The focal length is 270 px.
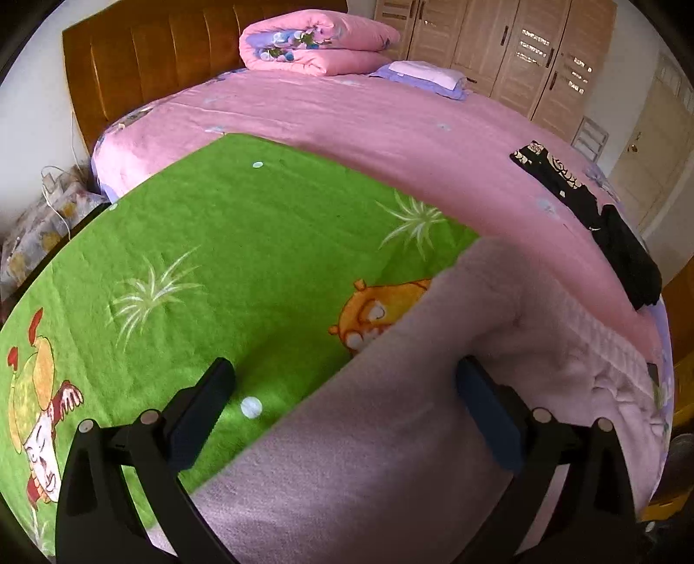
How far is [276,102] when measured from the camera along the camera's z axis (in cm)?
54.0

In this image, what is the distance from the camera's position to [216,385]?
87 millimetres

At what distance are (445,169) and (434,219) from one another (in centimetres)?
30.5

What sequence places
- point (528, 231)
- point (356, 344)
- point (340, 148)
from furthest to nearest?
point (340, 148)
point (528, 231)
point (356, 344)

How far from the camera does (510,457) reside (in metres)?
0.062

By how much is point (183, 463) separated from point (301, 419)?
4.8 centimetres

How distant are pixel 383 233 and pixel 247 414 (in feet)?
0.360

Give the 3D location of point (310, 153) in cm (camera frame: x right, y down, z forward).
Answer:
(-2.7, -10.3, 18.9)

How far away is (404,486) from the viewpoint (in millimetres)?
81

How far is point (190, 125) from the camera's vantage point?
1.481ft

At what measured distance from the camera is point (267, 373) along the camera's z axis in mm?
92

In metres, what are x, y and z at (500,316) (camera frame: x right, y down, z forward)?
(0.085, 0.016, 0.130)

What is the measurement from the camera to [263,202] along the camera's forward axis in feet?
0.484

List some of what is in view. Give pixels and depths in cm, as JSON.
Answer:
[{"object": "green blanket", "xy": [216, 242], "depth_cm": 12.6}, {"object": "pale pants", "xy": [369, 434], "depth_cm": 9.0}]

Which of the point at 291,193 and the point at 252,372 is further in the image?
the point at 291,193

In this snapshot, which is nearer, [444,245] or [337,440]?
[337,440]

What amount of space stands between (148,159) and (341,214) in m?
0.480

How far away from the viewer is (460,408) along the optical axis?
0.104 meters
